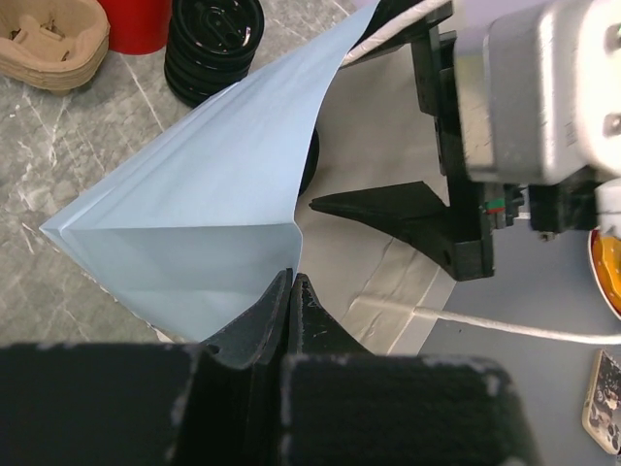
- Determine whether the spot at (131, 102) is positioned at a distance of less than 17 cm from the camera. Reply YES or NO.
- NO
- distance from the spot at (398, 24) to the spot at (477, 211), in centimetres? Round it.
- They're about 8 cm apart.
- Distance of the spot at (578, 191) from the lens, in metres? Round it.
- Approximately 0.10 m.
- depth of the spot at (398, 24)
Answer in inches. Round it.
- Roughly 6 in.
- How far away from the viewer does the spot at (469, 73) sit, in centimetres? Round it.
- Maybe 10 cm.
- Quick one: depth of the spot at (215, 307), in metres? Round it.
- Roughly 0.18 m.
